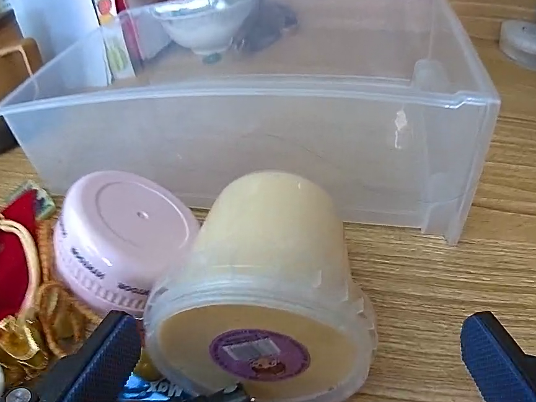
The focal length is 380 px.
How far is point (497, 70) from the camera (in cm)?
29.6
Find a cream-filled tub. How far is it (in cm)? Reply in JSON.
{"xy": [269, 286], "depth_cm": 8.8}
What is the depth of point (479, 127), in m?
0.125
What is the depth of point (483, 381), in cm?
8.8
